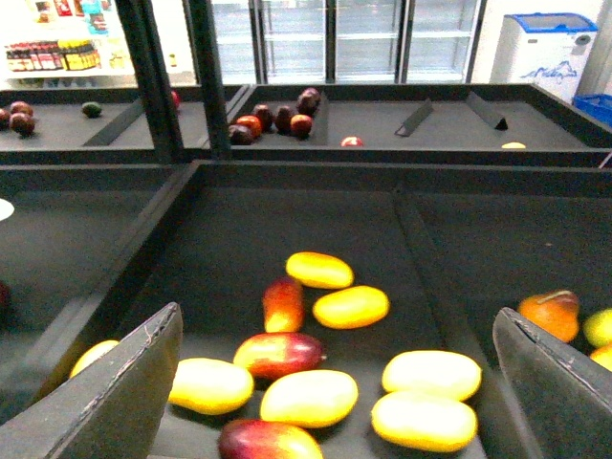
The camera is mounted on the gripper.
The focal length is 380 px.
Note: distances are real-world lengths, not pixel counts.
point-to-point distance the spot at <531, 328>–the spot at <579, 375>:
1.5 centimetres.
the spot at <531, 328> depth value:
8.8 centimetres.
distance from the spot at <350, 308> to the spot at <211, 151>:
60.4 centimetres.
